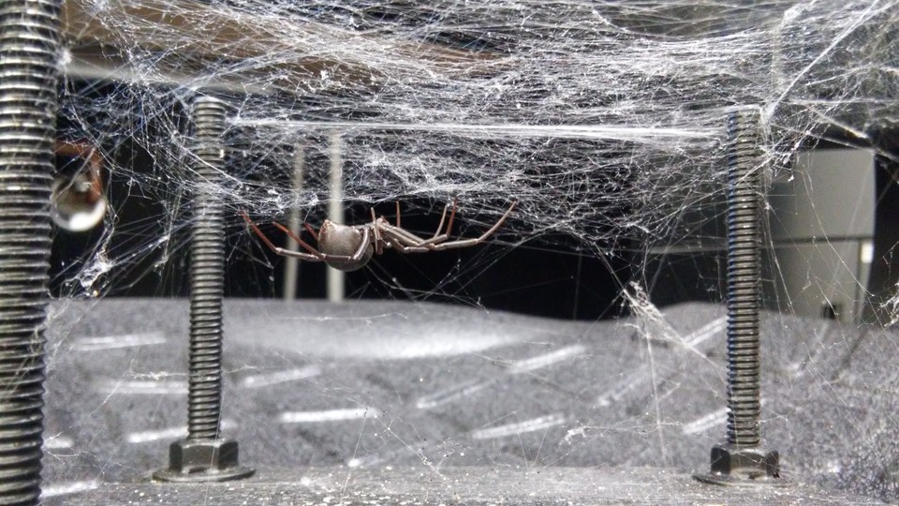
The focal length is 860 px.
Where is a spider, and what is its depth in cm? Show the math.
Position in the image: (370, 239)
Edge pixels: (265, 245), (501, 224)
Apparent span = √((501 − 265)² + (245 − 224)²) = 237 px
Real span ≈ 4.5 cm
Depth = focal length × real span / apparent span = 860 × 4.5 / 237 = 16.3 cm
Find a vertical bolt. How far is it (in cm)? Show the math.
Position in the image: (207, 313)
Edge pixels: (204, 479), (210, 99)
Apparent span = √((210 − 204)² + (479 − 99)²) = 380 px
Real span ≈ 7.1 cm
Depth = focal length × real span / apparent span = 860 × 7.1 / 380 = 16.1 cm
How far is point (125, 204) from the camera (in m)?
0.181
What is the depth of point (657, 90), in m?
0.187
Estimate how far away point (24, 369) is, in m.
0.122
